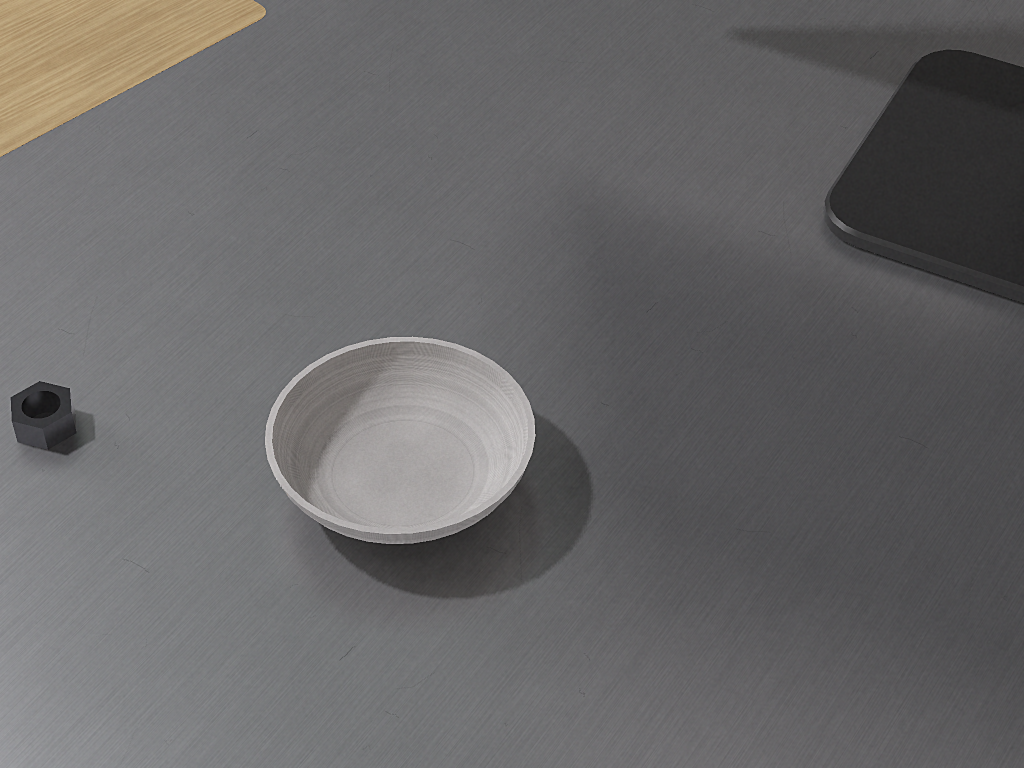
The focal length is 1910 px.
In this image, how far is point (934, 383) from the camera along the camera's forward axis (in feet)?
2.815

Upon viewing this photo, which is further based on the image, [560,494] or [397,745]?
[560,494]

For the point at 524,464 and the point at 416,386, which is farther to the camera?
the point at 416,386

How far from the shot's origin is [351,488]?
809 millimetres

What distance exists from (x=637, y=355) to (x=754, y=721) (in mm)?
203

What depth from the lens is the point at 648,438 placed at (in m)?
0.834

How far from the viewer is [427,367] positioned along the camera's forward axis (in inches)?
33.00

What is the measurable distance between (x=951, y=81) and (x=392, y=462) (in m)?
0.386

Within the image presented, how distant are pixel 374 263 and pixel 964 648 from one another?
13.19 inches

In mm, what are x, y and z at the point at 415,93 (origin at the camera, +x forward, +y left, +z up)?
(1009, 51, 154)

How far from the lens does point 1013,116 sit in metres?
0.979

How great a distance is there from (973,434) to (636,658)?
7.68 inches

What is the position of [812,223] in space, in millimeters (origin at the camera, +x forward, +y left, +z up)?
(935, -147, 79)

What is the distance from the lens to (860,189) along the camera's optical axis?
93.8 cm

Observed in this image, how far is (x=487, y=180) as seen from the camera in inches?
37.74

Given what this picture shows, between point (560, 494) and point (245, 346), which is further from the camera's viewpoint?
point (245, 346)

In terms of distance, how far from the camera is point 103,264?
914 mm

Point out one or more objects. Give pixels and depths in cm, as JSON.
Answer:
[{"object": "bowl", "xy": [400, 439], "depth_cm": 82.8}]
